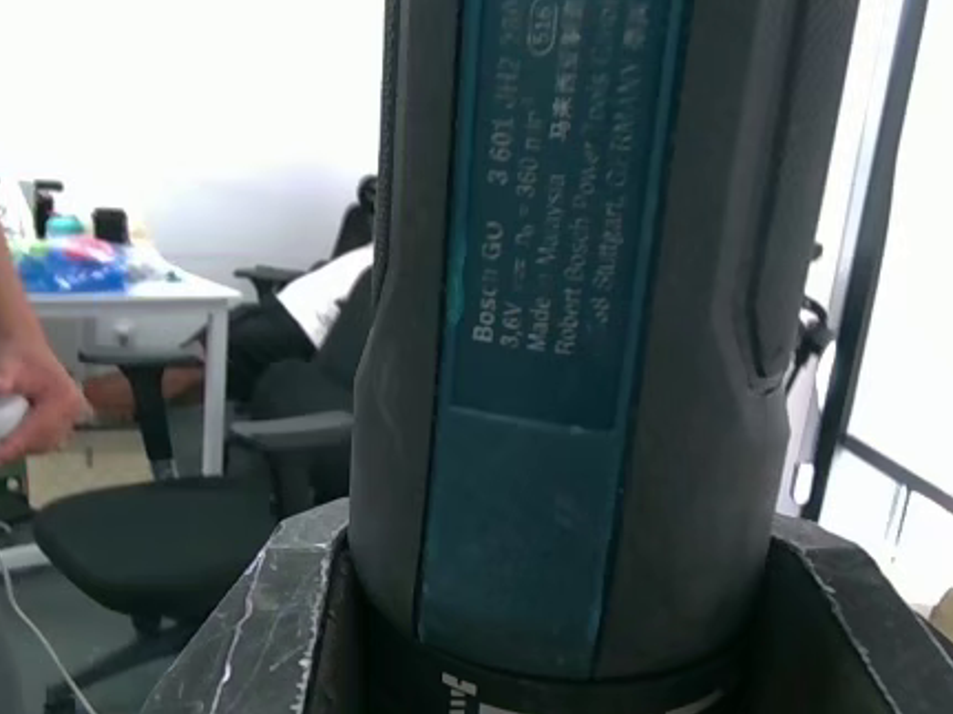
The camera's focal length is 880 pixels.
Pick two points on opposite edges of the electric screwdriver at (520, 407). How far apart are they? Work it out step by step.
Actual span: about 3.4 cm
Endpoints: (356, 395), (783, 428)
Span in pixels = sqrt((783 - 356)^2 + (428 - 395)^2) = 428 px
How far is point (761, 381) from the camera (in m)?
0.07
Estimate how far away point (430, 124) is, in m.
0.06
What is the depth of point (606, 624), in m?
0.07
